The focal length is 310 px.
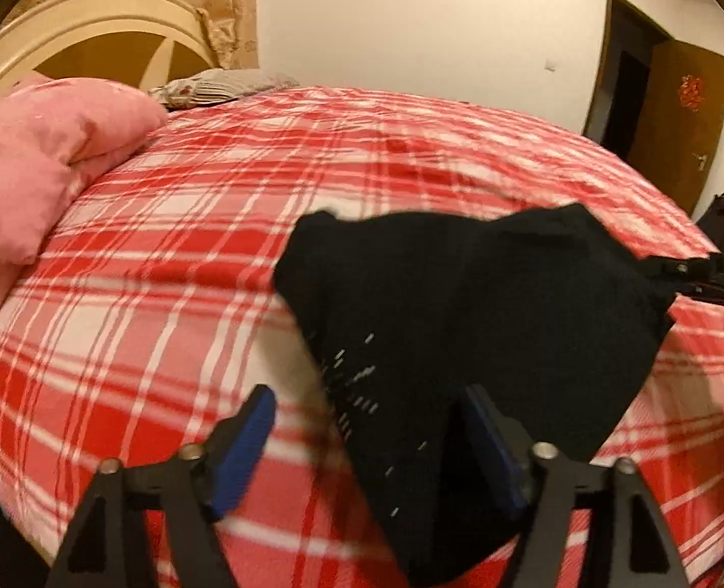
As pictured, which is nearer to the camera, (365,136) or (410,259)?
(410,259)

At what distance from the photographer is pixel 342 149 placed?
0.392 metres

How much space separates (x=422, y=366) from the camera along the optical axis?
11.5cm

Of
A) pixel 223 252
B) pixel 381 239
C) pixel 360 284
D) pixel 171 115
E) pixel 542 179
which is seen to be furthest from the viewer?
pixel 171 115

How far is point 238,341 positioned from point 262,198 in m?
0.166

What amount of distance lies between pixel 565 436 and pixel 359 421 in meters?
0.095

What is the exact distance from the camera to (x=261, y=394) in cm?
10.0

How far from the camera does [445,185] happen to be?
1.054ft

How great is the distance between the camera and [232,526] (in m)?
0.095

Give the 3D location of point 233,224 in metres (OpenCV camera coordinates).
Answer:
(-0.106, -0.058, 0.237)

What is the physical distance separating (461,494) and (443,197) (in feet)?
0.894

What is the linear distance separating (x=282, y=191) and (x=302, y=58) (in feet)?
6.234

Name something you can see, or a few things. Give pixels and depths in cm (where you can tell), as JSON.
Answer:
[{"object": "brown door", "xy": [680, 110]}, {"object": "black pants", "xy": [477, 292], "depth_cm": 14.5}, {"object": "rumpled pink quilt", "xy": [36, 166]}, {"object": "bed", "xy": [183, 247], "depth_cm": 21.1}, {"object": "grey patterned pillow", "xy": [219, 85], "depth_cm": 77.4}, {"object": "cream arched headboard", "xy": [97, 24]}]

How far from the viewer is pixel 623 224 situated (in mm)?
352

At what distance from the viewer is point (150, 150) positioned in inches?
16.94

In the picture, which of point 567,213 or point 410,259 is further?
point 567,213

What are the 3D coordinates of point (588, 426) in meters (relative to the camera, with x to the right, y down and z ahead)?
(0.110, 0.063, 0.110)

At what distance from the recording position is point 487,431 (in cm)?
7.9
